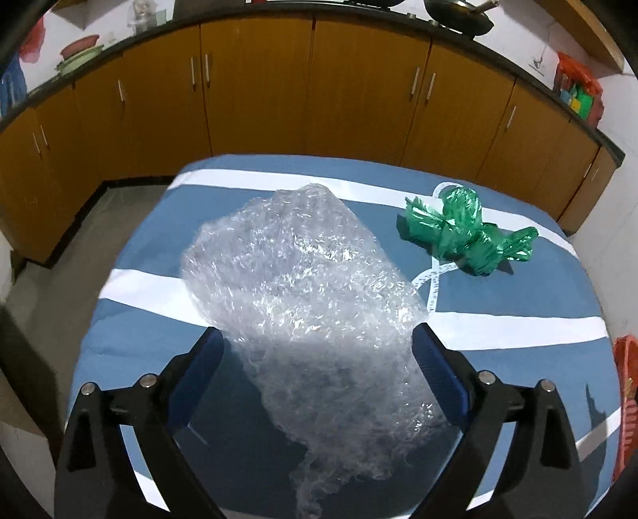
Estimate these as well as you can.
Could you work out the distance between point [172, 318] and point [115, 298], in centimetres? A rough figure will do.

Best guess: 5 centimetres.

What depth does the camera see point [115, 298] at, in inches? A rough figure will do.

Looks like 5 inches.

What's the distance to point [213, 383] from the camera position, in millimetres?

Roughly 103 millimetres.

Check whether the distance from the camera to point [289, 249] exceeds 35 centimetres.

nope

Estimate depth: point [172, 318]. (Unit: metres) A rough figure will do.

That's 0.12 metres.

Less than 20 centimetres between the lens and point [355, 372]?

yep

